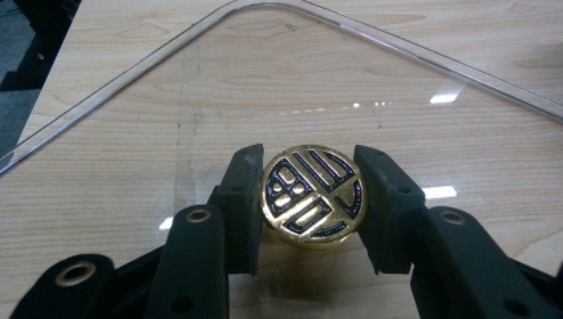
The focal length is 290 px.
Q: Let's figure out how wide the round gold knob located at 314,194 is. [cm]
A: 2.7 cm
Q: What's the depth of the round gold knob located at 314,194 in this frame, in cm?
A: 7.5 cm
